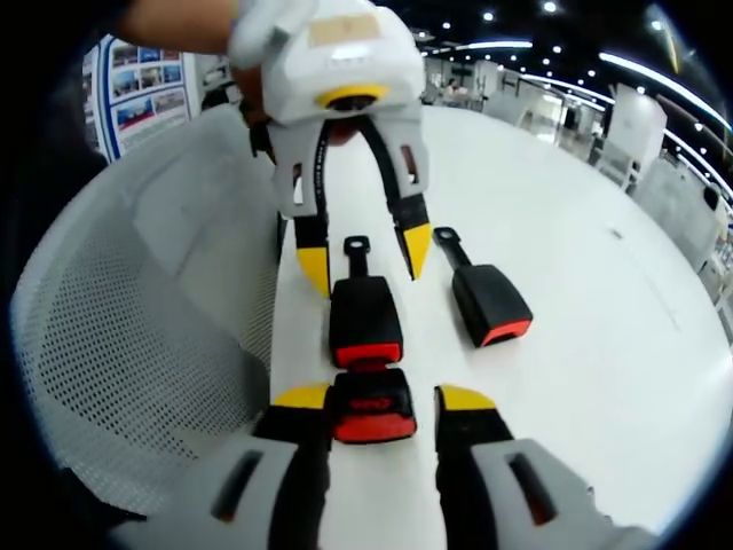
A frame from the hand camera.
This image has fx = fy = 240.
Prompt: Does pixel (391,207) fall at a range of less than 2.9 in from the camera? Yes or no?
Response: no

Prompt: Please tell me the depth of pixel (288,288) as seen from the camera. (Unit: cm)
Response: 22.9 cm

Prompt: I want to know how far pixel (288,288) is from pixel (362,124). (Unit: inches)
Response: 6.5 in

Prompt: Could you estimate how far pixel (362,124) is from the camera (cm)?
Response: 13.4 cm

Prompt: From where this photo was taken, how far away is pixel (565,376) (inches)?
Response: 6.0 in

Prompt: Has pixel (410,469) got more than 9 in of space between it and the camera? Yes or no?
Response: no

